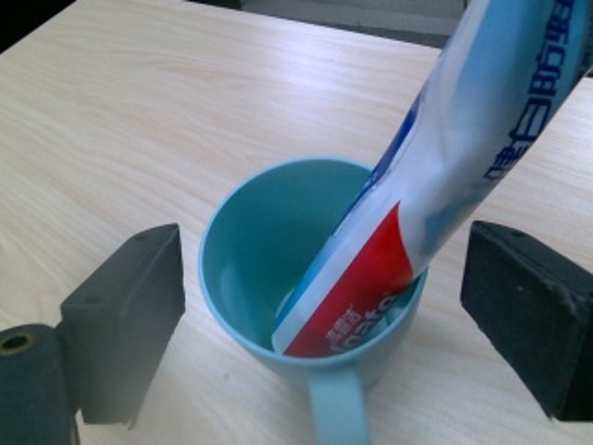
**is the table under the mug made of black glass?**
no, it's a light wood-look surface

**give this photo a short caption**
toothpaste tube standing in a teal mug

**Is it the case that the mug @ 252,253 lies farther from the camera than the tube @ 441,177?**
Yes.

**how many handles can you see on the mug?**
one

